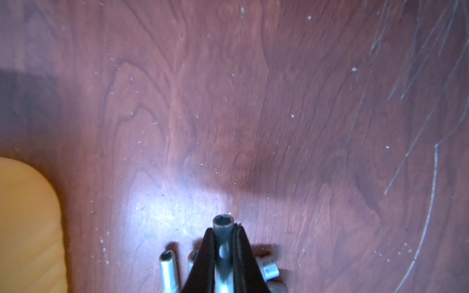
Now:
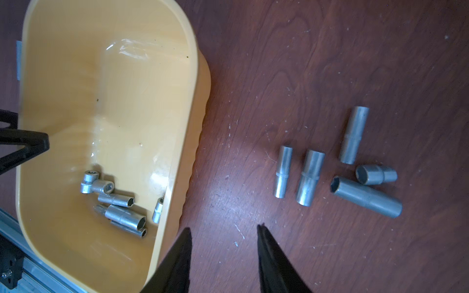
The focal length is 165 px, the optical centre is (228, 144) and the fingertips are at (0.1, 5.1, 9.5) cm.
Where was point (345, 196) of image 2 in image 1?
out of view
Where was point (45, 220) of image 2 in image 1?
out of view
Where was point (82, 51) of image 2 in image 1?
out of view
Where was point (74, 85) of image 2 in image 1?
out of view
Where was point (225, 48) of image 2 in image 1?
[68, 152]
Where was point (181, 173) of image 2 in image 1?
out of view
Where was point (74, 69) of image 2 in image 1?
out of view
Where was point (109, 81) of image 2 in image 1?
out of view
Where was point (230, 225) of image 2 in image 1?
out of view
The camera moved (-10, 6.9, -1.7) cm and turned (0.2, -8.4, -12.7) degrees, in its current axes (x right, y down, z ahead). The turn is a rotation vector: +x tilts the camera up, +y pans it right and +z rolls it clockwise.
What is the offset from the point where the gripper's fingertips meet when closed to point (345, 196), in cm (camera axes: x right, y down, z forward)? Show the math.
Same point in image 1: out of view, so can't triangulate
Depth by eye ≈ 13.8 cm
Right of the camera ≈ 9.8 cm
Down from the camera ≈ 4.1 cm
Offset = (right, down, depth) - fingertips = (9.8, 4.1, 13.8) - (0.1, 5.1, 9.5) = (9.7, -1.0, 4.3) cm
Is that point where the fingertips would close? no
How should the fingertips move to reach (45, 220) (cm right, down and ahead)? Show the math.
Same point in image 1: out of view, so can't triangulate
Depth by eye ≈ 18.0 cm
Right of the camera ≈ -20.0 cm
Down from the camera ≈ 7.8 cm
Offset = (right, down, depth) - fingertips = (-20.0, 7.8, 18.0) - (0.1, 5.1, 9.5) = (-20.1, 2.7, 8.5) cm
Is that point where the fingertips would close? no
